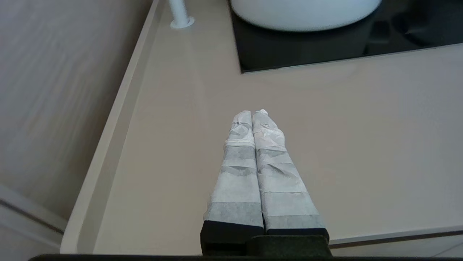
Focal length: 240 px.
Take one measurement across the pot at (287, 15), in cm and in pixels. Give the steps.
Actual size ≈ 25.2 cm
Opposite edges: (238, 15), (367, 15)
Size in the image = 367 - 238 = 129 px
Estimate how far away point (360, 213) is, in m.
0.234
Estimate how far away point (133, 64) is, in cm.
39.8
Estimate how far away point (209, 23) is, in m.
0.519
